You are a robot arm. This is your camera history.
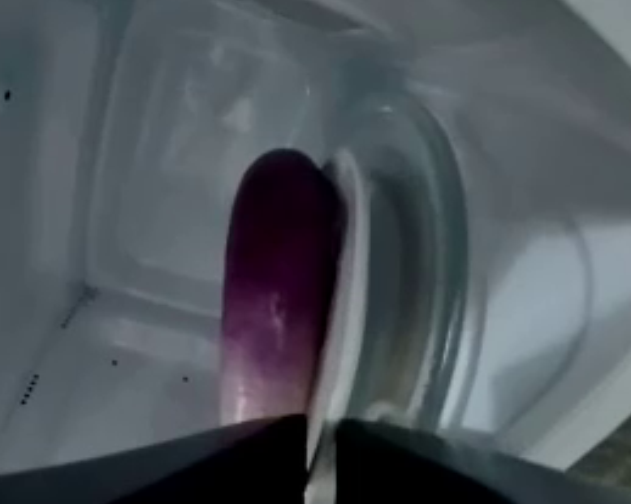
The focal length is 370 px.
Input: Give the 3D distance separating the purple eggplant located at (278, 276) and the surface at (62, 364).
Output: ~241 mm
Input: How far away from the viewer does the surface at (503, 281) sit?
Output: ~92 mm
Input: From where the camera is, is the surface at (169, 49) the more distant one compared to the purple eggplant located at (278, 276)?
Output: yes
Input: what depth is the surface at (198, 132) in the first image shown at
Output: ~283 mm
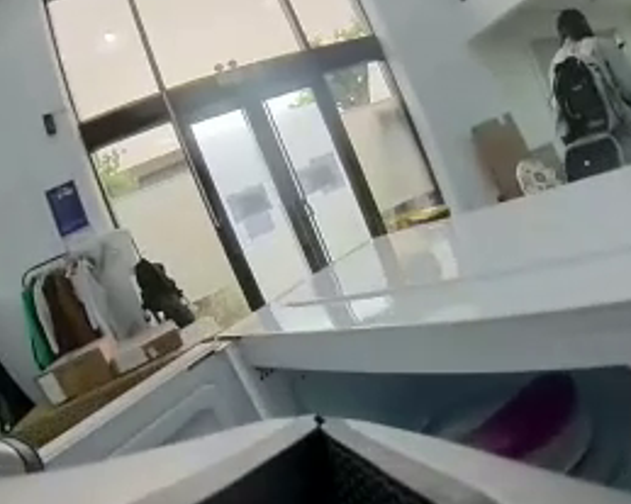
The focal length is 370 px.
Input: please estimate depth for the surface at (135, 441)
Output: ~215 mm
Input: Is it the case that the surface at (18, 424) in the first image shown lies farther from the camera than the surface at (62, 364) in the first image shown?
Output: no
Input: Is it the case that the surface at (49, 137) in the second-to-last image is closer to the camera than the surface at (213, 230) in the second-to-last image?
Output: yes
